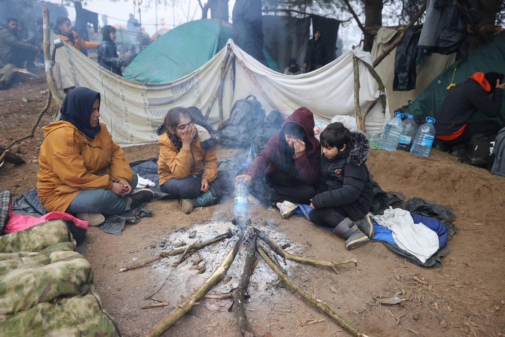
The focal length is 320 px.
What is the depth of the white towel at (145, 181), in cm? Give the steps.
Endpoints: (136, 184), (155, 184)
True size ~ 24.4 cm
Apparent size = 155 - 136 = 19 px
Distance from the camera = focal length * true size / apparent size = 320 * 24.4 / 19 = 410.9 cm
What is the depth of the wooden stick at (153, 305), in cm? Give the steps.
Endpoints: (141, 308), (169, 303)
True size ~ 19.2 cm
Apparent size = sqrt((169 - 141)**2 + (308 - 303)**2) = 28 px
Distance from the camera = focal length * true size / apparent size = 320 * 19.2 / 28 = 219.4 cm
